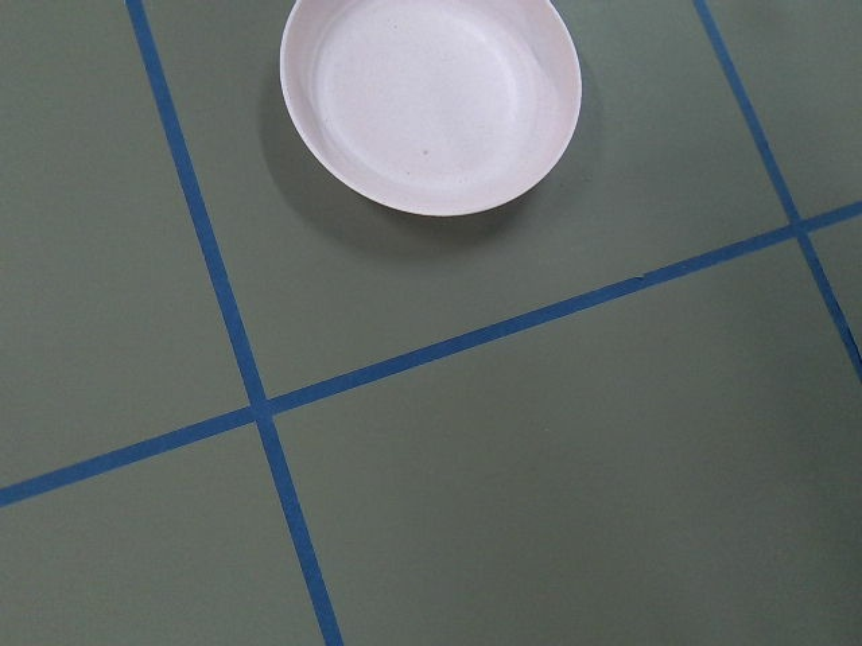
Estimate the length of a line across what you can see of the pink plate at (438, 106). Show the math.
Actual size ≈ 19.2 cm
Edges: (288, 107), (578, 107)
Apparent size = 578 − 288 = 290 px
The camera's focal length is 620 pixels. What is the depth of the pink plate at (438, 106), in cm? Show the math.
Distance from the camera = focal length × actual size ÷ apparent size = 620 × 19.2 ÷ 290 = 41.0 cm
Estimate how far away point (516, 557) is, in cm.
39.2
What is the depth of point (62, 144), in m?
0.394
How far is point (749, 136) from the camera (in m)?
0.469
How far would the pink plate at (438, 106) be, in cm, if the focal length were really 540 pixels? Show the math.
Distance from the camera = focal length × actual size ÷ apparent size = 540 × 19.2 ÷ 290 = 35.8 cm
